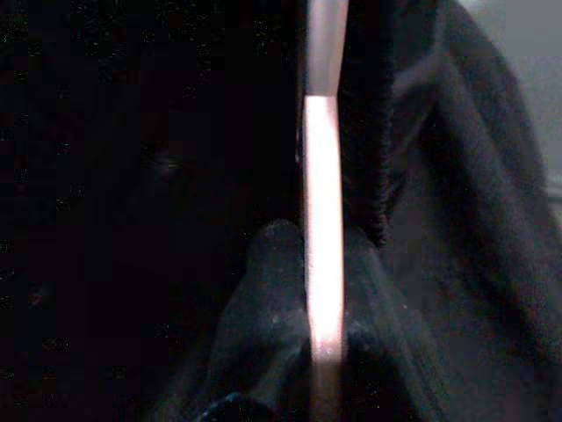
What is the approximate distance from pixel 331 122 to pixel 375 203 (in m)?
0.022

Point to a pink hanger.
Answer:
(324, 177)

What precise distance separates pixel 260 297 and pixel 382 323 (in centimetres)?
2.1

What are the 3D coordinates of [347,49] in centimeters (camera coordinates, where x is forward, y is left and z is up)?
(7.7, -1.4, 3.4)

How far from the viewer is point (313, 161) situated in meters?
0.070

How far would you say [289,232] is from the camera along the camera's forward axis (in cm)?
7.6

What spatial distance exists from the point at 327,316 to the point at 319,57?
0.156ft

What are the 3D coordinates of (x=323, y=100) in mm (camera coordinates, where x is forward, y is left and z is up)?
(72, -9, 22)

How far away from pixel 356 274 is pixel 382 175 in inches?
0.93

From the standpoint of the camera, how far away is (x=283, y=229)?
0.248 ft

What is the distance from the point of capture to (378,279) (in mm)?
69

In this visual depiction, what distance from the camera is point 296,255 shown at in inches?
2.72

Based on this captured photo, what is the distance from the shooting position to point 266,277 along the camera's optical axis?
6.3cm

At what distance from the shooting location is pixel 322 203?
0.221 ft

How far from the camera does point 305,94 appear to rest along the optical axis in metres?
0.075
